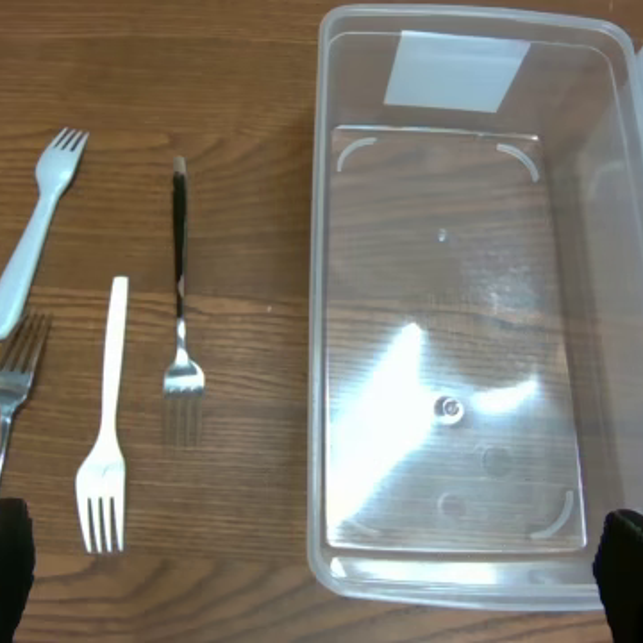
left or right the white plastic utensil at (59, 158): left
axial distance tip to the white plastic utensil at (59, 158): 33.3 centimeters
